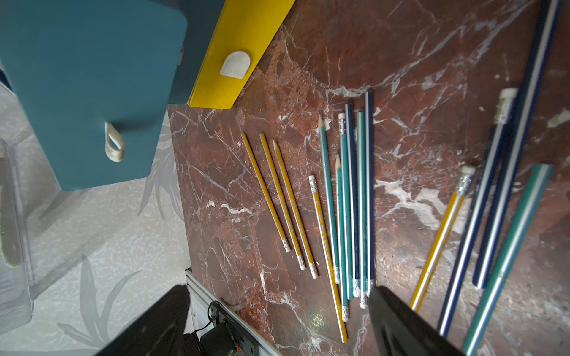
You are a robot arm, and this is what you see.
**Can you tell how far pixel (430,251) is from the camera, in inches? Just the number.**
6.4

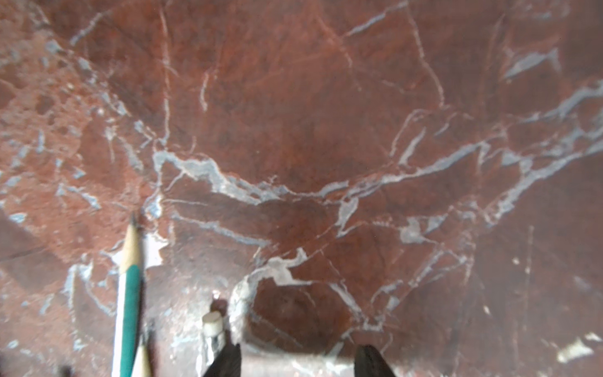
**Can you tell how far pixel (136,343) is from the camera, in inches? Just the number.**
4.1

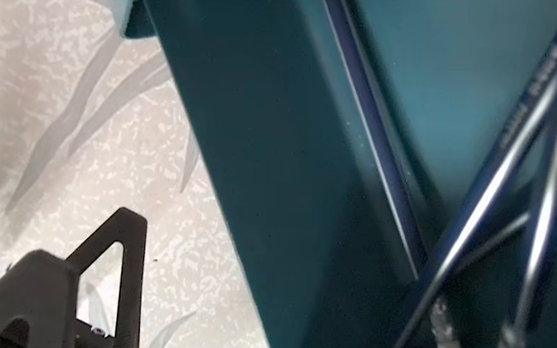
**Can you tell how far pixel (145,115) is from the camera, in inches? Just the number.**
23.0

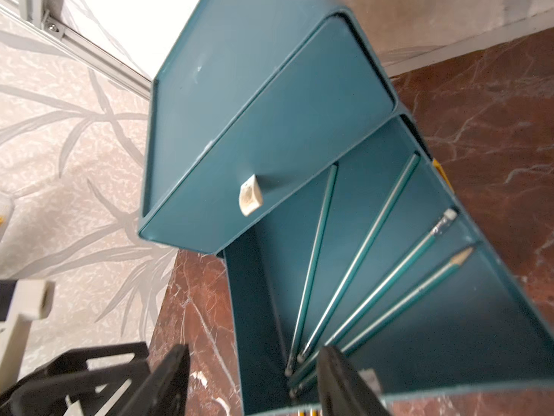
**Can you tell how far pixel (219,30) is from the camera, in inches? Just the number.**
7.7

